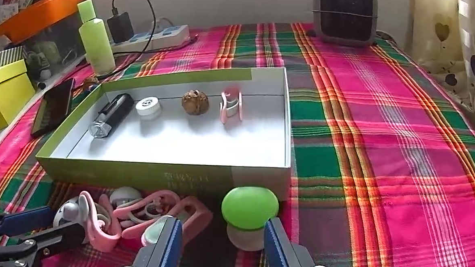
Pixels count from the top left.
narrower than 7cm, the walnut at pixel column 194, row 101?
Yes.
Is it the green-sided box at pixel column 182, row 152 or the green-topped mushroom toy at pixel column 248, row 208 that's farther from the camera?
The green-sided box is the more distant one.
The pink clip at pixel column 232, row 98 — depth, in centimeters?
25.3cm.
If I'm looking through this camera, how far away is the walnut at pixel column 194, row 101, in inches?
That's 9.8in.
